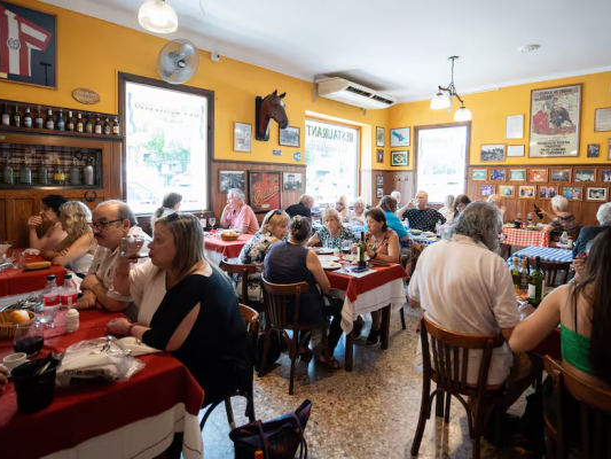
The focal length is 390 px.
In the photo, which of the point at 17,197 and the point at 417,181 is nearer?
the point at 17,197

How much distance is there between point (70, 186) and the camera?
458 centimetres

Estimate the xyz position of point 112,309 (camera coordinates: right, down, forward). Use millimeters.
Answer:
(-1056, 437, 2154)

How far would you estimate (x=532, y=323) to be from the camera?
170cm

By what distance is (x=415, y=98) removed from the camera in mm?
9153

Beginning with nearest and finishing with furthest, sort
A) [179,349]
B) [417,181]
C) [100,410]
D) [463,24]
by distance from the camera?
[100,410] → [179,349] → [463,24] → [417,181]

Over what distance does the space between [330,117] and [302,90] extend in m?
1.07

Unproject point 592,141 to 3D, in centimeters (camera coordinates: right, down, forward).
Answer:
(524, -160, 697)

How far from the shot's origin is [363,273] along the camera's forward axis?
10.9ft

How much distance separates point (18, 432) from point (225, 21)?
203 inches

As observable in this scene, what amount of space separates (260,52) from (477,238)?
17.4 ft

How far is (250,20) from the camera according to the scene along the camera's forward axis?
503 cm

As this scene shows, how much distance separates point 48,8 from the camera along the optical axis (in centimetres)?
433

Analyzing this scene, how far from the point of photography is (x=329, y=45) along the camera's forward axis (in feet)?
19.3

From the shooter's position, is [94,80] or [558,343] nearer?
[558,343]

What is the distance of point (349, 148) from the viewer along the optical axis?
943cm

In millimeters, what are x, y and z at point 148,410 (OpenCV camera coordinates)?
(-568, 654, 1417)

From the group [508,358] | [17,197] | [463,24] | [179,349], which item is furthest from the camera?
[463,24]

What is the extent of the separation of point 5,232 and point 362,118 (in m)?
7.13

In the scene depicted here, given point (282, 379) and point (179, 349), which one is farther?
point (282, 379)

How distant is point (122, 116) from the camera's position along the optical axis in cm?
500

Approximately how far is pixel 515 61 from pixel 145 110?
597 cm

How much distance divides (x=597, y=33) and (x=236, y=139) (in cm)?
542
